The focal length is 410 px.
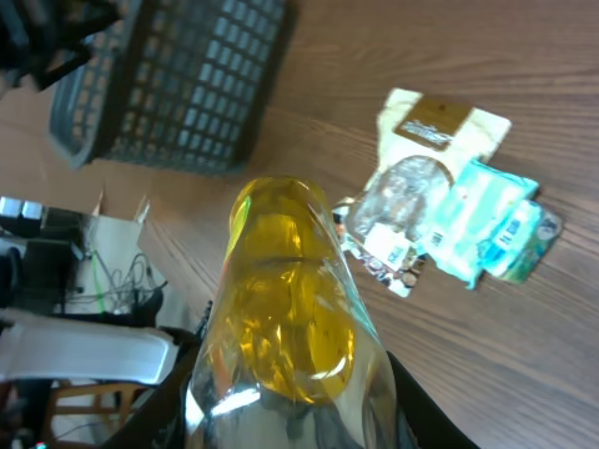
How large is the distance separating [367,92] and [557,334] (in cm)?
38.7

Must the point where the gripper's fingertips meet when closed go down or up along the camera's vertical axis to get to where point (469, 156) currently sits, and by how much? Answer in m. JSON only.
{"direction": "up", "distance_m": 0.109}

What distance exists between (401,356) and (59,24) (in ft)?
1.62

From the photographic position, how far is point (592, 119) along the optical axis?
1.237ft

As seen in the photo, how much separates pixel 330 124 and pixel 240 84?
175 mm

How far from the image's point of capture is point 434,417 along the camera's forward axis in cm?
6.3

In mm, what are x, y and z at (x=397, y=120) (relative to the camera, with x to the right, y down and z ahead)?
(122, -129, 498)

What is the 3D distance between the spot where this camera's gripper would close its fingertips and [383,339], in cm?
42.9

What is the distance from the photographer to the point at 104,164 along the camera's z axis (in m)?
0.93

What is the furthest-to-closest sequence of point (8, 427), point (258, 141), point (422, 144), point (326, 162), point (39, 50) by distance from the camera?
point (8, 427), point (258, 141), point (326, 162), point (422, 144), point (39, 50)

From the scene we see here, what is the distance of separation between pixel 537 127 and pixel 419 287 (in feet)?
0.70

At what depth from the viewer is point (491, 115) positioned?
0.44 metres

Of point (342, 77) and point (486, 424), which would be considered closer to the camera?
point (486, 424)

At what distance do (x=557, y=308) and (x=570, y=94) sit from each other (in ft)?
0.69

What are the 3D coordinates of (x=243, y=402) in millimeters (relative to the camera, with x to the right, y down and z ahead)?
(-10, 33, 75)

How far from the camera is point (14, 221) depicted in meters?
1.32

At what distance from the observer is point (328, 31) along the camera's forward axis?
661mm

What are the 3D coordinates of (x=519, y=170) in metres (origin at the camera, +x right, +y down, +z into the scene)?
(0.230, -0.057, 0.416)

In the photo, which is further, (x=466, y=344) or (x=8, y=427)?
(x=8, y=427)

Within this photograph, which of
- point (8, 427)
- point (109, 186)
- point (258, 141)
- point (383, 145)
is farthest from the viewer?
point (8, 427)

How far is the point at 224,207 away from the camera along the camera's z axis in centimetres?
79.0

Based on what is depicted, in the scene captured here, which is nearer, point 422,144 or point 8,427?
point 422,144

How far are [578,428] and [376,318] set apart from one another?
0.744ft

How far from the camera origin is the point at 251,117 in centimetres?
72.2

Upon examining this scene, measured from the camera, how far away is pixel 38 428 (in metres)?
1.67

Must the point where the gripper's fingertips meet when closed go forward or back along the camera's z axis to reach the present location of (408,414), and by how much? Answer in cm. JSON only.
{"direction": "back", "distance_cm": 3.1}

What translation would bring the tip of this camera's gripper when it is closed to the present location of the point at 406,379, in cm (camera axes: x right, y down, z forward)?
(1.9, -0.5, -1.9)
